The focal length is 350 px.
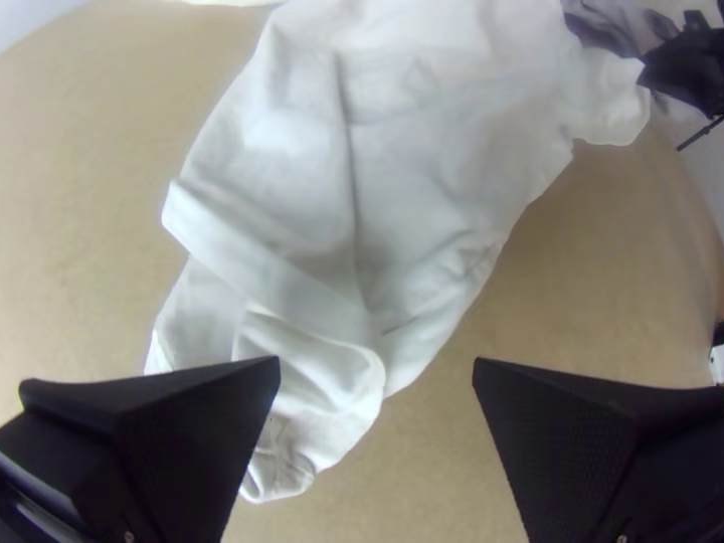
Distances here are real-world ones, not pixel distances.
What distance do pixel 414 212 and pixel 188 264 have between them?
107mm

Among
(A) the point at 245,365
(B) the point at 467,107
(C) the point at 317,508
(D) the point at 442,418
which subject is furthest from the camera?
(B) the point at 467,107

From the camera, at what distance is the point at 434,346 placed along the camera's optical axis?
0.148 meters

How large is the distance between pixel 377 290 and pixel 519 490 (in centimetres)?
9.8

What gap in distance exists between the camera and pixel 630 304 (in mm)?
221

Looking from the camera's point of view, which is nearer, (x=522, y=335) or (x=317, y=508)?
(x=317, y=508)

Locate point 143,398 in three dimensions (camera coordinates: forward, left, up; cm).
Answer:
(5.0, 3.9, -2.2)

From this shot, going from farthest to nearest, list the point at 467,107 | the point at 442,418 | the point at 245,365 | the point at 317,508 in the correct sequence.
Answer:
the point at 467,107 → the point at 442,418 → the point at 317,508 → the point at 245,365

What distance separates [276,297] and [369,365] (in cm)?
4.4

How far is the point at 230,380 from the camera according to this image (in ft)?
0.256

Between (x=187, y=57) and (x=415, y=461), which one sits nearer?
(x=415, y=461)

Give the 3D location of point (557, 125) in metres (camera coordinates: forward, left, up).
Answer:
(0.219, -0.149, 0.114)

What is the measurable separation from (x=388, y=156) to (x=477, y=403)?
0.435 feet

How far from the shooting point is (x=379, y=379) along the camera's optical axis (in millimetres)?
124

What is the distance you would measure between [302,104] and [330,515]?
198 millimetres

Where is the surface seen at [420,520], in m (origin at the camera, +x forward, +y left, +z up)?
(0.135, -0.027, -0.121)

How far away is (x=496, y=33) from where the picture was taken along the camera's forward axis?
0.193 metres

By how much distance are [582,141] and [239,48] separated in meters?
0.311

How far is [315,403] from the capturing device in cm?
12.4

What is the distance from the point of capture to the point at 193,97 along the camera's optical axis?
0.175m

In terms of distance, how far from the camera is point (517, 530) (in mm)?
142

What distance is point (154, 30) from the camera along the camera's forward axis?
0.610 ft

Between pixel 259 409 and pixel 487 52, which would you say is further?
pixel 487 52
